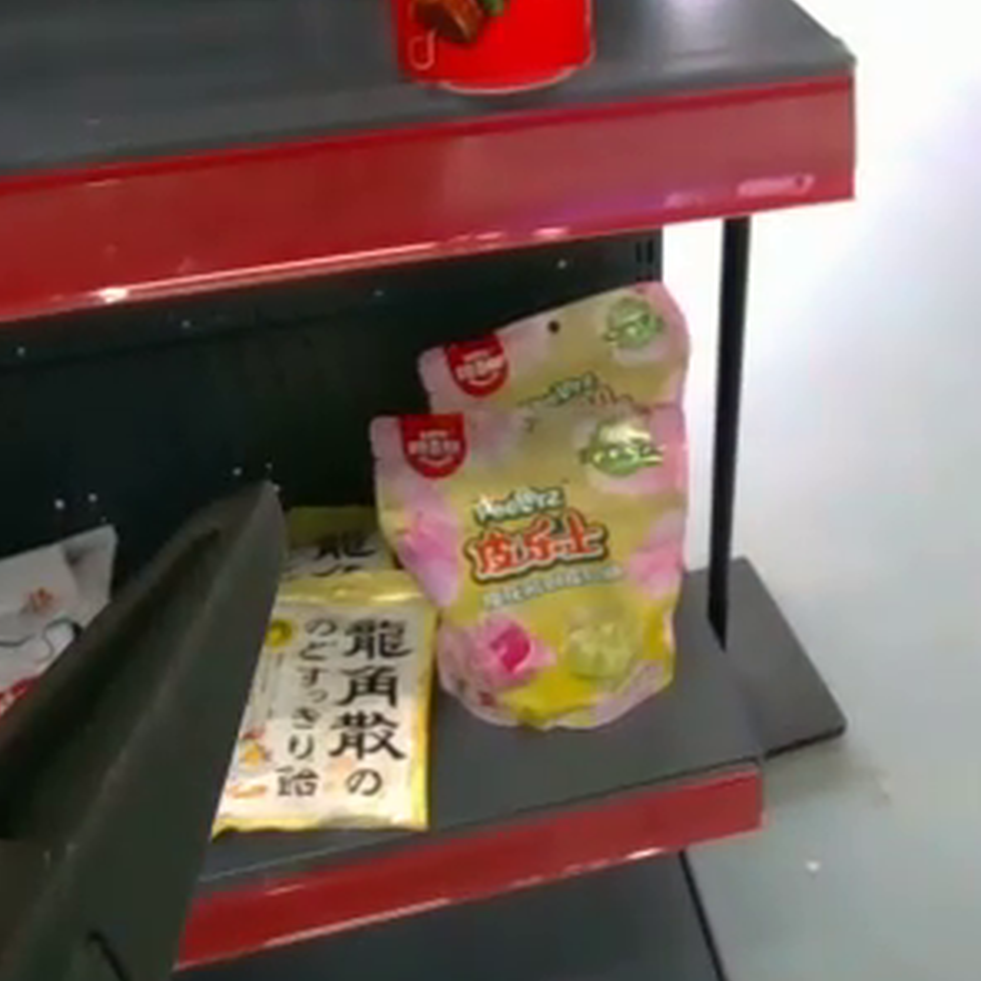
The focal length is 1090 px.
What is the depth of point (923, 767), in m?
1.27
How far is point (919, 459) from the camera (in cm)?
162.9
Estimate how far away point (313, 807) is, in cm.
63.1
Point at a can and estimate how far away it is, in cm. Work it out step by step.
Location: (488, 18)
Opposite edges: (392, 28), (591, 28)
Apparent size = 591 - 392 = 199 px
Real size ≈ 6.2 cm
Distance from the camera = focal length · real size / apparent size = 1090 · 6.2 / 199 = 34.0 cm
